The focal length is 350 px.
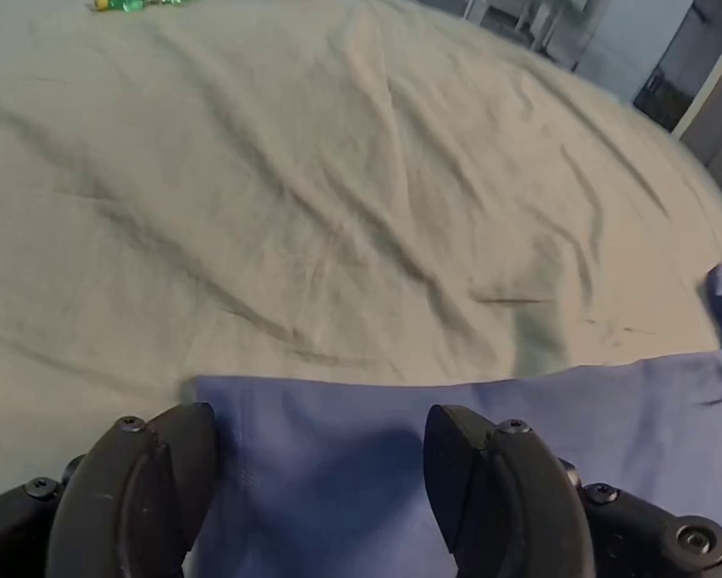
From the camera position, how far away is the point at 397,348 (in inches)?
6.00

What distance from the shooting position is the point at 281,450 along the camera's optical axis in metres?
0.118

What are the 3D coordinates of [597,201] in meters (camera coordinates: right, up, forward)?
(0.238, 0.080, 0.299)

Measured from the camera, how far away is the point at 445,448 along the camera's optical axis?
0.099 m

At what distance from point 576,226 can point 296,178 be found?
22.4 centimetres

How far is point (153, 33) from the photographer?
260 millimetres

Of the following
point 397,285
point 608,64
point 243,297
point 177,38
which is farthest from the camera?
point 608,64

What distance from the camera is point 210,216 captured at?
16.0 centimetres

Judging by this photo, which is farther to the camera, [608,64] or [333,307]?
[608,64]

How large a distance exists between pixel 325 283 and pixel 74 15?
51.7 cm

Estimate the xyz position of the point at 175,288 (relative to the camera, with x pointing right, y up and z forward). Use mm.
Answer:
(-78, -1, 136)

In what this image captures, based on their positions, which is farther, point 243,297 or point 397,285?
point 397,285

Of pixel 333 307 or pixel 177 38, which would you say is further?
pixel 177 38

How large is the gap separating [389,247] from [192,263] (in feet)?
0.319

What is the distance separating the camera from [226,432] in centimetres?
11.5

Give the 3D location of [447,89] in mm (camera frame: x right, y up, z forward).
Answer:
(98, 210, 334)

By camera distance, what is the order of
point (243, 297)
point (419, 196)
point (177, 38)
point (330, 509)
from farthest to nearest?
point (177, 38) > point (419, 196) > point (243, 297) > point (330, 509)

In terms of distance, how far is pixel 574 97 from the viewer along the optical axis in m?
0.529

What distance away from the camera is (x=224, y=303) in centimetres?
14.0

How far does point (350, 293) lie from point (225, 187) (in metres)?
0.088

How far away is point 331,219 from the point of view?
0.596 ft

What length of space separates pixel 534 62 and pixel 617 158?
13.52 inches

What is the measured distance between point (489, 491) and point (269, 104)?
0.256 meters
